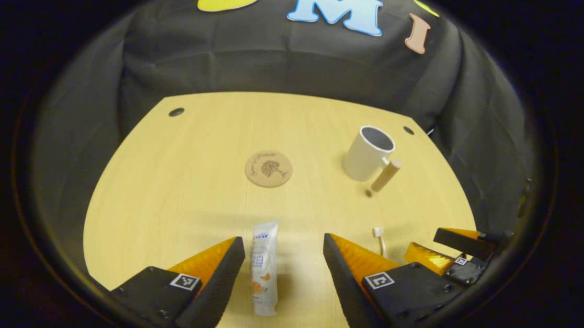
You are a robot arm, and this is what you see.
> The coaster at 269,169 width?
0.099 m
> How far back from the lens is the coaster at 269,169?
0.348 m
